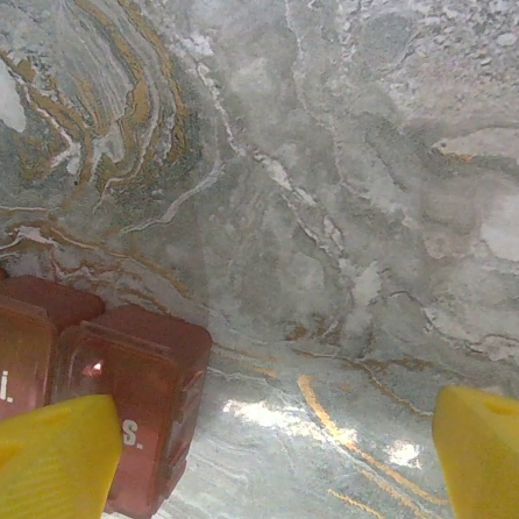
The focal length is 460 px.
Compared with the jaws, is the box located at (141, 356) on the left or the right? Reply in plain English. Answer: Horizontally, the box located at (141, 356) is offset from the gripper to the left.
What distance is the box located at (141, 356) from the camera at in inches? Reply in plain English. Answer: Along the camera's viewing axis, the box located at (141, 356) is 3.5 in out.
